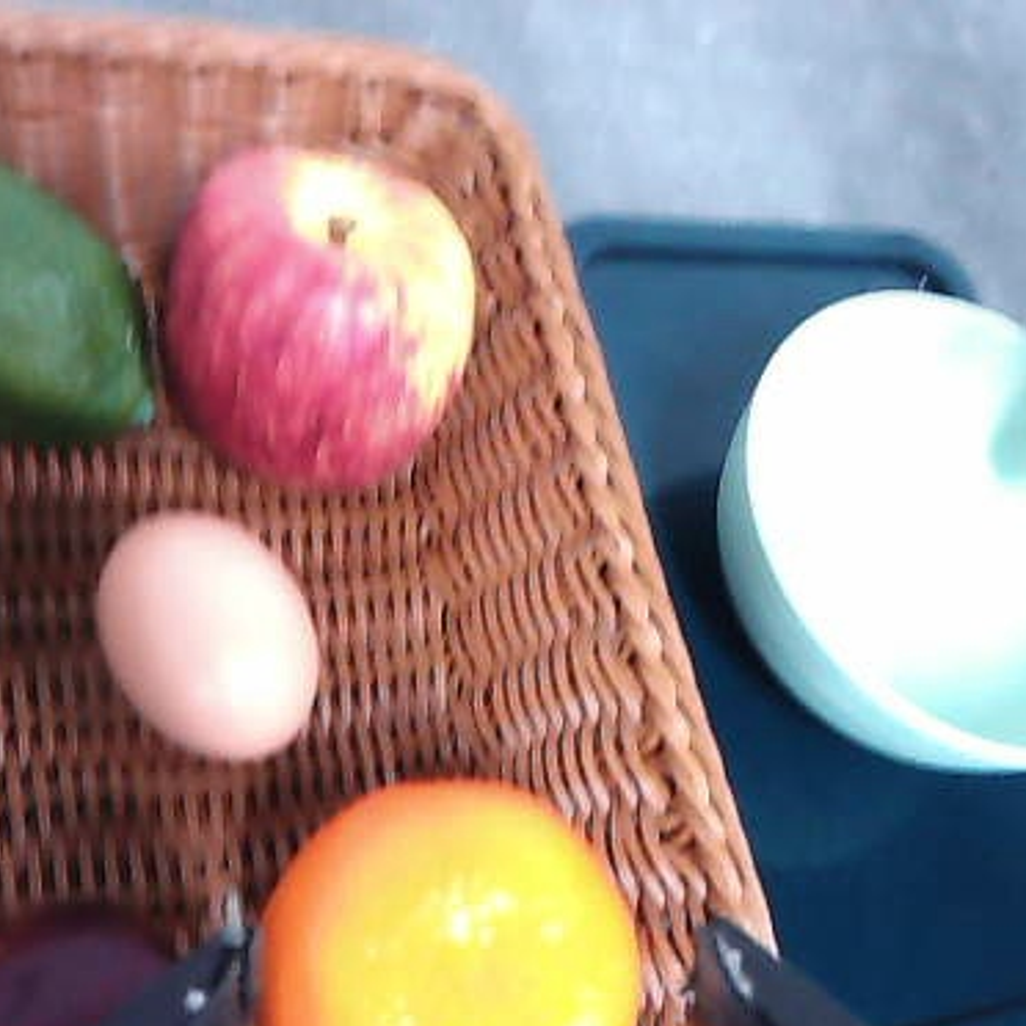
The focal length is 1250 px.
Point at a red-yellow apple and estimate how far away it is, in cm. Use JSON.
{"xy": [321, 304], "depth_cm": 26.4}
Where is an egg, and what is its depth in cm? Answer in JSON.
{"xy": [205, 619], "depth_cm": 26.2}
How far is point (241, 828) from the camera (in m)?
0.29
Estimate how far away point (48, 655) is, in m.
0.29
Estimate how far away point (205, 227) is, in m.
0.27
